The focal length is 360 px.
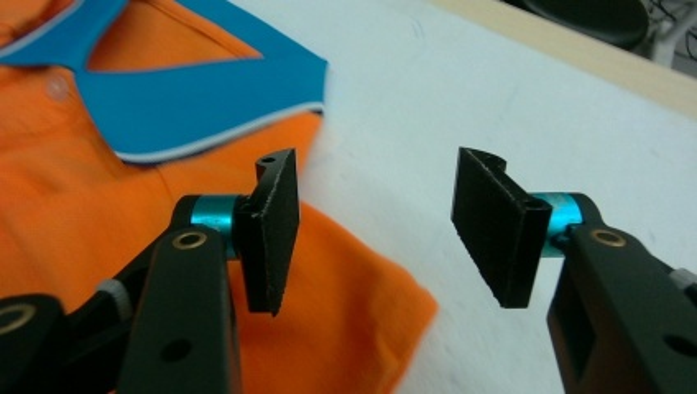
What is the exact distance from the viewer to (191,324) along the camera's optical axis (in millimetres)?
52

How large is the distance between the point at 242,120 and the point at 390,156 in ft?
0.284

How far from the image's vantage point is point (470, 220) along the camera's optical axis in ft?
0.334

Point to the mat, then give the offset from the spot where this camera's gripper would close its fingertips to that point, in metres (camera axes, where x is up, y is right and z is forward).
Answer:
(461,91), offset (0.077, 0.067, 0.126)

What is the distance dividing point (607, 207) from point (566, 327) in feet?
0.537

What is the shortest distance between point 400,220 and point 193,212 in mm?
122

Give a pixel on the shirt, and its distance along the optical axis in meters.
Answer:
(362, 302), 0.155 meters

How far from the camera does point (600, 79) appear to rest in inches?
10.16

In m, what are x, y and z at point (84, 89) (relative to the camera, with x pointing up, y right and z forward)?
(0.060, -0.146, 0.197)

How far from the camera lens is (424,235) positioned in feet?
0.599

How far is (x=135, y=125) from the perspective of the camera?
191mm

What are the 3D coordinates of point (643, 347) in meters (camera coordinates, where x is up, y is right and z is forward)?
(-0.021, 0.041, 0.049)

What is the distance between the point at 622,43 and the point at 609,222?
2.334 ft

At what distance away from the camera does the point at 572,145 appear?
0.222 metres

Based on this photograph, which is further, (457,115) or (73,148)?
(457,115)

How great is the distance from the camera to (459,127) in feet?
0.728

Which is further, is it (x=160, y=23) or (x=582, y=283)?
(x=160, y=23)

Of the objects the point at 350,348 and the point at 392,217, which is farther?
the point at 392,217

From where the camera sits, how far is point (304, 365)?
14.3 cm
